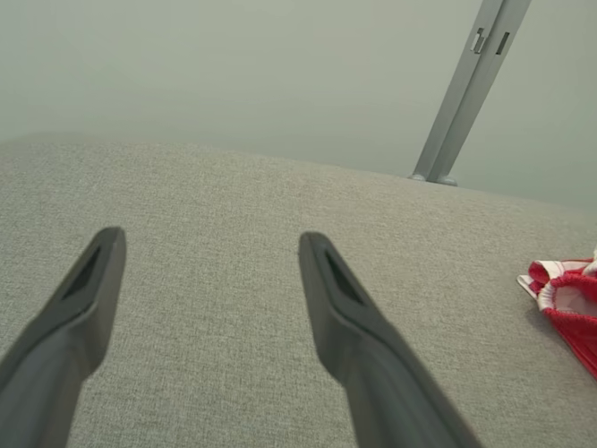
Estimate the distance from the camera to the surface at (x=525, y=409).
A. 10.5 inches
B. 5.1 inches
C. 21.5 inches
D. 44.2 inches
A
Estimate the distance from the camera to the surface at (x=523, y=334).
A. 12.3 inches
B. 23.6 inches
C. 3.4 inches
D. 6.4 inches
A
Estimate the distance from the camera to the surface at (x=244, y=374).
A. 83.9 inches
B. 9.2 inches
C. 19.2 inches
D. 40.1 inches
B
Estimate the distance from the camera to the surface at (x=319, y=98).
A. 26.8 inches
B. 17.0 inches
A
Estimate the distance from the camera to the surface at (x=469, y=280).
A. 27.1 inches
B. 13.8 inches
B
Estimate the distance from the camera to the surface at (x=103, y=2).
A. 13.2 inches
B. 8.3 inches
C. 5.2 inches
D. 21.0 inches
D
